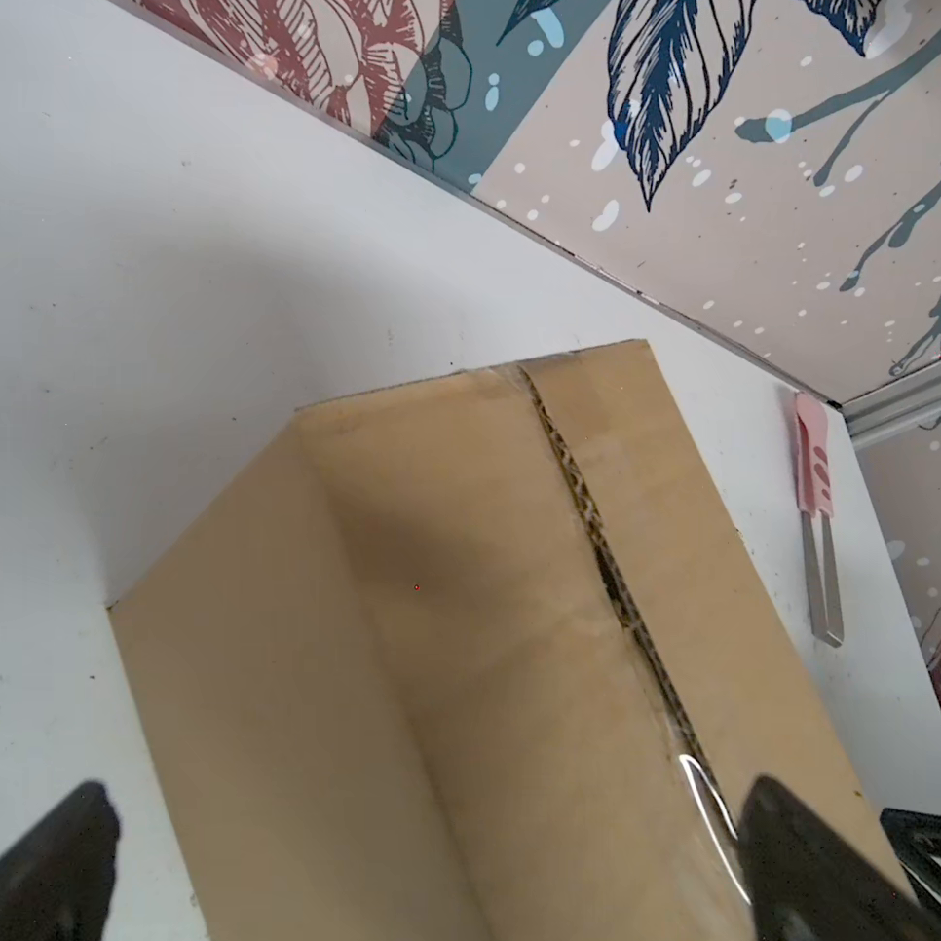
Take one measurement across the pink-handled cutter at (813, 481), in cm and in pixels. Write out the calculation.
Real size ≈ 23.0 cm
Opposite edges: (808, 395), (825, 641)
Apparent size = √((825 - 808)² + (641 - 395)²) = 247 px
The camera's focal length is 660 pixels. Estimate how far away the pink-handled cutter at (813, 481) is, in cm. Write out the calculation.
Depth = focal length · real size / apparent size = 660 · 23.0 / 247 = 61.5 cm
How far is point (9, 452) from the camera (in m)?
0.244
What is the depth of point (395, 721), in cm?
11.8
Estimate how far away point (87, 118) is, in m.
0.319
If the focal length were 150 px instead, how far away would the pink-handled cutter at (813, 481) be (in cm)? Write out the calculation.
Depth = focal length · real size / apparent size = 150 · 23.0 / 247 = 14.0 cm
